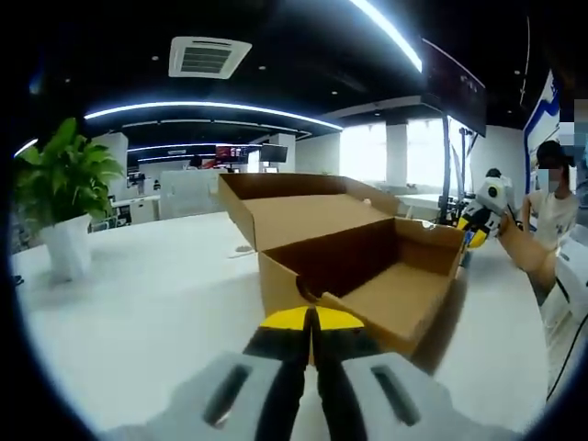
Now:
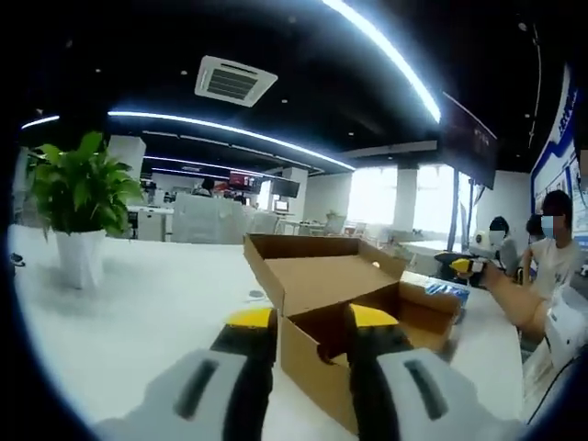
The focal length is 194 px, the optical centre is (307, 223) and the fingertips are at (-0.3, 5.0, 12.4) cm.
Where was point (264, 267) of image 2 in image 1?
[239, 206]
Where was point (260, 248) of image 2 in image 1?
[236, 188]
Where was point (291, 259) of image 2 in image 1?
[271, 198]
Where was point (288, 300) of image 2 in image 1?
[261, 233]
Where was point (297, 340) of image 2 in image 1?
[271, 271]
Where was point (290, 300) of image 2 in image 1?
[265, 234]
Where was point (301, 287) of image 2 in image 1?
[281, 222]
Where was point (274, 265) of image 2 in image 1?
[251, 203]
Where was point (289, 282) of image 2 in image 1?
[265, 217]
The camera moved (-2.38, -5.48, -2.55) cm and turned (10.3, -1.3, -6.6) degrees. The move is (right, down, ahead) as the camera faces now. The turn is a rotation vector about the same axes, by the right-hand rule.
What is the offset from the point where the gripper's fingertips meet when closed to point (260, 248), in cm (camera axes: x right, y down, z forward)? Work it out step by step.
Match in image 1: (236, 188)
Lens distortion: too large to triangulate
Depth ≈ 32.9 cm
Right of the camera ≈ -8.2 cm
Down from the camera ≈ 4.4 cm
From the fingertips = (right, down, depth) - fingertips = (-8.2, 4.4, 32.9) - (-0.3, 5.0, 12.4) = (-7.9, -0.6, 20.5) cm
Would closing now pinch that exact spot? no
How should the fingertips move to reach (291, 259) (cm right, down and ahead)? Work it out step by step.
Match in image 1: (271, 198)
Lens distortion: small
With the camera's turn undone = (271, 198) rotated by (-10.3, 1.3, 6.6) degrees = (277, 229)
Disparity in y = 229 - 259 = -30 px
Pixels from centre = 229 - 223 = 6 px
Depth = (focal length · move down - pixels from centre · move ahead) / disparity = (194 · (-5.48) - 6 · (-2.55)) / (-30) = (-1063.12 - (-15.3)) / (-30) = -1047.82 / (-30) = 34.9 cm
Right of the camera = (x - centre x) · depth / focal length = (291 - 307) · 34.9 / 194 = -2.9 cm
Down from the camera = (y - centre y) · depth / focal length = (259 - 223) · 34.9 / 194 = 6.5 cm
From the fingertips = (right, down, depth) - fingertips = (-2.9, 6.5, 34.9) - (-0.3, 5.0, 12.4) = (-2.6, 1.5, 22.5) cm
Would closing now pinch that exact spot? no
